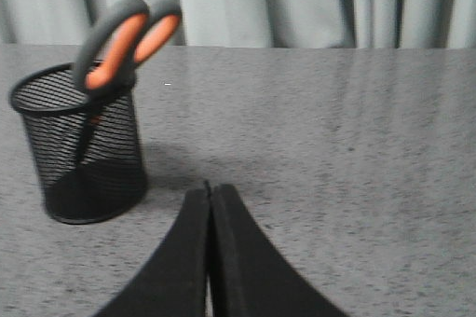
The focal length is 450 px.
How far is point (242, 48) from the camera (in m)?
0.652
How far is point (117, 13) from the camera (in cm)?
25.0
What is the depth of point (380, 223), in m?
0.311
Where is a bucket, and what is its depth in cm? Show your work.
Pixel: (85, 149)
Opposite edges: (31, 148), (138, 136)
Size in pixels = √((138 - 31)² + (148 - 136)²) = 108 px
Actual size ≈ 7.4 cm
Distance from the camera = focal length · actual size / size in pixels = 450 · 7.4 / 108 = 30.8 cm
